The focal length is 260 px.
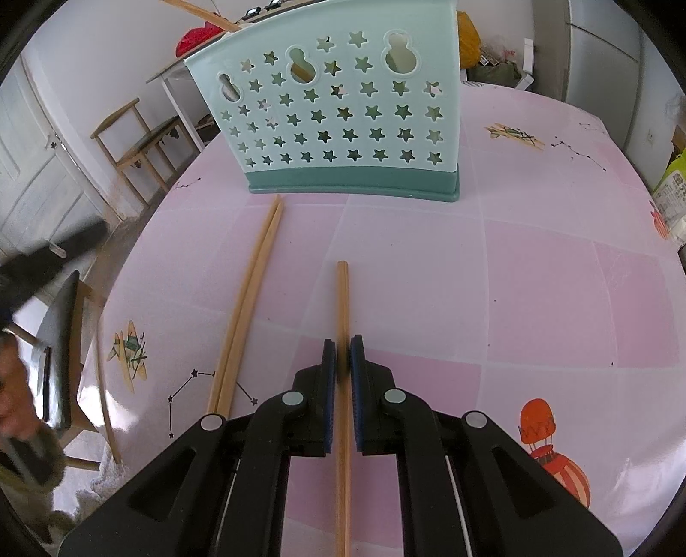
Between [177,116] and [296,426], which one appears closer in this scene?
[296,426]

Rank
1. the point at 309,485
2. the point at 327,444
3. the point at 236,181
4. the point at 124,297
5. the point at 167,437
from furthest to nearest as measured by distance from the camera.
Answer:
the point at 236,181
the point at 124,297
the point at 167,437
the point at 309,485
the point at 327,444

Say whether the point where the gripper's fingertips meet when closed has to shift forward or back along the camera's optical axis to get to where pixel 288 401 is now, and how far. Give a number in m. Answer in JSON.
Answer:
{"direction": "back", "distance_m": 0.056}

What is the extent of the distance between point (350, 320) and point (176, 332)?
0.126 meters

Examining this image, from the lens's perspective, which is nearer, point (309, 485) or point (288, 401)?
point (288, 401)

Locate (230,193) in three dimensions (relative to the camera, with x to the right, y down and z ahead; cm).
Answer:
(-11.0, -9.0, 23.9)

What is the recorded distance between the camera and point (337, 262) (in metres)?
0.163

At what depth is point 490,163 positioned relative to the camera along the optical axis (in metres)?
0.188

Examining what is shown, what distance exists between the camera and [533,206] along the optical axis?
0.154 metres

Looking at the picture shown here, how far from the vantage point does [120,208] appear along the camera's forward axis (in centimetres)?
130.5

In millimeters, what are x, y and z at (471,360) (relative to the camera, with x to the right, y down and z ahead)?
(65, 38, 114)

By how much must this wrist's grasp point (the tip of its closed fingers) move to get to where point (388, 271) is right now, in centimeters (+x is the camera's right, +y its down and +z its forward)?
(2.7, -4.3, 2.3)

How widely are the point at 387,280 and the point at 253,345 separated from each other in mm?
86

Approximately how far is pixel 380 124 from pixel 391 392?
14.8cm

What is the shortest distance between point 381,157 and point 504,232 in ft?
0.316

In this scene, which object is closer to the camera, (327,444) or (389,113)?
(327,444)

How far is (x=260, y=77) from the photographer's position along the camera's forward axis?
12.6 centimetres

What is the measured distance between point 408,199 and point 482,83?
0.367 meters

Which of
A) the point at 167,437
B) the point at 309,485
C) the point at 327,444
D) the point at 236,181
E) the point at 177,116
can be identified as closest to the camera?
the point at 327,444

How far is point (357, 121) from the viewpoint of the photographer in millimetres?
144

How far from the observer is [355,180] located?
0.609 feet

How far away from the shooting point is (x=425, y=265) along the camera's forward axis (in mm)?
148

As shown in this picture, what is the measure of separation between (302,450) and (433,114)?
170mm

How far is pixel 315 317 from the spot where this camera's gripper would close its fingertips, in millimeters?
28

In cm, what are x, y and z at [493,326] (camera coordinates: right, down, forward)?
(8.0, 2.3, 12.0)

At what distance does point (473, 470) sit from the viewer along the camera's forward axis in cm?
4.5

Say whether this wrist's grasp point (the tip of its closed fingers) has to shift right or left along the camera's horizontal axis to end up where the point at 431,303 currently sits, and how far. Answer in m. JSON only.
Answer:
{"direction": "right", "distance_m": 0.048}
